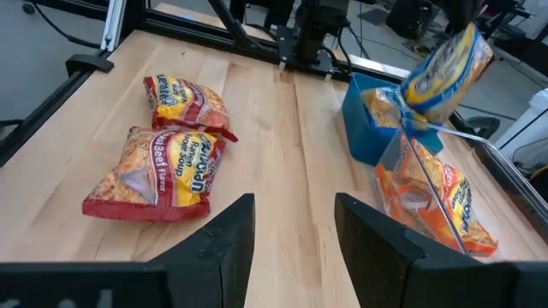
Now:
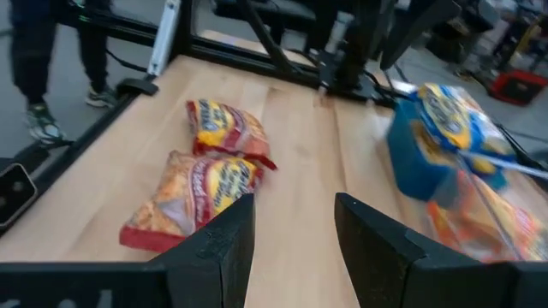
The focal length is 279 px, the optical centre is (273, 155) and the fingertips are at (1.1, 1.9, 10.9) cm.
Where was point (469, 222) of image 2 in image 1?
[407, 179]
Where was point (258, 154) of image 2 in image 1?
[218, 127]
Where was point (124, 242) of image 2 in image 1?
[88, 212]
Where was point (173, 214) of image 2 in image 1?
[136, 185]
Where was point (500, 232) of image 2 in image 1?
[429, 185]
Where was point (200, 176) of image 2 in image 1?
[161, 148]
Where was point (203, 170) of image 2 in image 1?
[164, 143]
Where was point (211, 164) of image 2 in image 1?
[172, 137]
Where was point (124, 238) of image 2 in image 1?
[88, 208]
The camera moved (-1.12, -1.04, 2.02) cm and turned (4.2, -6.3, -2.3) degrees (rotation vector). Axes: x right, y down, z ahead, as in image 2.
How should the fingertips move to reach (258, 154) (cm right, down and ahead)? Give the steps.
Same point in image 1: (218, 127)
Lens distortion: small
Corrected for the turn = (218, 127) rotated by (-4.2, 6.3, 2.3) degrees = (250, 146)
Parallax in x = 250 - 258 = -8 px, too small to triangulate
Estimated depth ≈ 34.6 cm
Right of the camera = (x - centre x) · depth / focal length = (258 - 273) · 34.6 / 279 = -1.9 cm
Down from the camera = (y - centre y) · depth / focal length = (154 - 155) · 34.6 / 279 = -0.1 cm
From the fingertips = (right, down, depth) - fingertips = (-1.9, -0.1, 34.6) - (1.1, 1.9, 10.9) = (-3.0, -2.0, 23.7) cm
Between the fingers? no
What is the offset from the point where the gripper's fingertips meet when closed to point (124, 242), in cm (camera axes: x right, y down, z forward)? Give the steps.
Same point in image 1: (88, 212)
Lens distortion: small
Corrected for the turn = (88, 212) rotated by (-4.2, 6.3, 2.3) degrees = (124, 223)
Parallax in y = 223 - 242 = -19 px
Pixels from centre = 223 - 155 = 68 px
Depth = (focal length · move down - pixels from centre · move ahead) / parallax = (279 · (-1.04) - 68 · 2.02) / (-19) = (-290.16 - 137.36) / (-19) = -427.52 / (-19) = 22.5 cm
Right of the camera = (x - centre x) · depth / focal length = (124 - 273) · 22.5 / 279 = -12.0 cm
Down from the camera = (y - centre y) · depth / focal length = (242 - 155) · 22.5 / 279 = 7.0 cm
From the fingertips = (right, down, depth) - fingertips = (-12.0, 7.0, 22.5) - (1.1, 1.9, 10.9) = (-13.1, 5.1, 11.6) cm
Between the fingers? no
